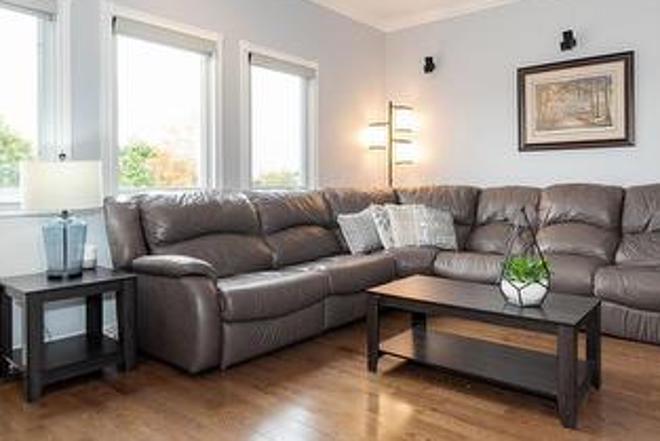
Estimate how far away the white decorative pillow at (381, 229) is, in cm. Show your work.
Opposite edges: (376, 204), (385, 249)
Physical size ≈ 38.7 cm
Apparent size = √((385 − 376)² + (249 − 204)²) = 46 px
Focal length ≈ 490 px
Depth = focal length × physical size / apparent size = 490 × 38.7 / 46 = 412.2 cm
